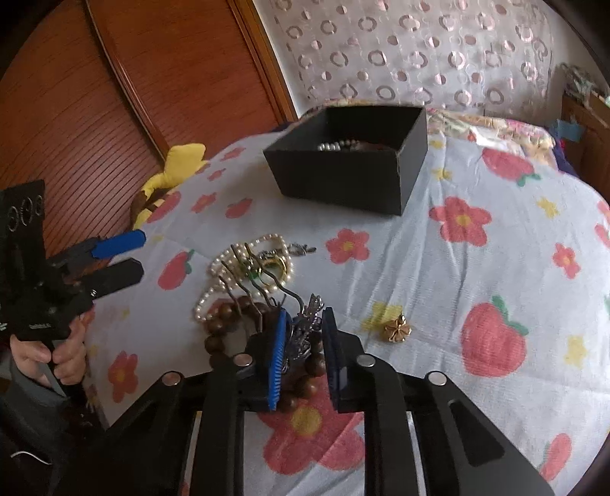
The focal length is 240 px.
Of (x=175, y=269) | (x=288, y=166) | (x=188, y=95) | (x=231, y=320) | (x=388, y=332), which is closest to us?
(x=388, y=332)

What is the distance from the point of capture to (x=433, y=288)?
13.2cm

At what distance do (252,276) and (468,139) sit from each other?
0.922 meters

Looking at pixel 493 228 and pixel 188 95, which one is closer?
pixel 493 228

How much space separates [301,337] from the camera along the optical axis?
0.121 m

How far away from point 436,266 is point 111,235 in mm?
905

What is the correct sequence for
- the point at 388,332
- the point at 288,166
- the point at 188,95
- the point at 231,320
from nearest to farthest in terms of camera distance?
1. the point at 388,332
2. the point at 231,320
3. the point at 288,166
4. the point at 188,95

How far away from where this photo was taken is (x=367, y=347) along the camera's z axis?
0.123m

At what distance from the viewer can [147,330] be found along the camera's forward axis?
0.179 meters

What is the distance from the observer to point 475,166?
18.9cm

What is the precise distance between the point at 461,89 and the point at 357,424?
207.6cm

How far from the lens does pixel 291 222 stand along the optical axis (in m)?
0.212

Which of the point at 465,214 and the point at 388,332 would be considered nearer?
the point at 388,332

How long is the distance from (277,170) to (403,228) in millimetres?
126

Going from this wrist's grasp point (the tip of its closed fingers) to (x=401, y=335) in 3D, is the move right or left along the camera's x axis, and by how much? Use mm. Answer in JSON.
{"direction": "right", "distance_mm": 53}

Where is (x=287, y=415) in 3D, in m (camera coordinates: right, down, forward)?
(-0.009, 0.088, 0.109)

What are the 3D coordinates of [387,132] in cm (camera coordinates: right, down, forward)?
(9.4, -14.1, 22.7)

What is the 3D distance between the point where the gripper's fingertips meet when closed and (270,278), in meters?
0.057

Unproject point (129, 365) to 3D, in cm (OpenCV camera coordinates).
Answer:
(-16.4, 10.2, 15.8)

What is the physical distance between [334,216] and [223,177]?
22.2 centimetres

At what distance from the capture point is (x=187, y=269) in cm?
21.6

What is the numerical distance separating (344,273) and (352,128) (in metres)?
0.193

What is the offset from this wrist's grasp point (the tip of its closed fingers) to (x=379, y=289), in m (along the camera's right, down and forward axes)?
(0.047, -0.016, 0.015)

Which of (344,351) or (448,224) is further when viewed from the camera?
(448,224)

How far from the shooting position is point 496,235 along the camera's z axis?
136mm

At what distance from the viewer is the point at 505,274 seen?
11.6cm

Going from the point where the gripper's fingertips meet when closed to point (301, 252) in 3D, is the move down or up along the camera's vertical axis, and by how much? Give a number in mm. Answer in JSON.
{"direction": "up", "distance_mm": 40}
